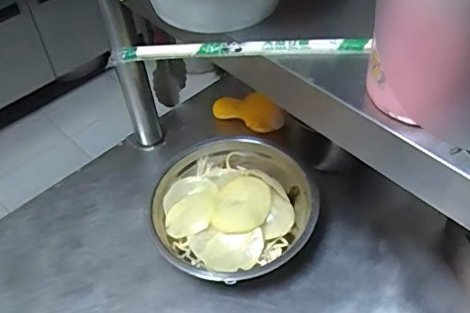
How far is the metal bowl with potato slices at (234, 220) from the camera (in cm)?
60.9
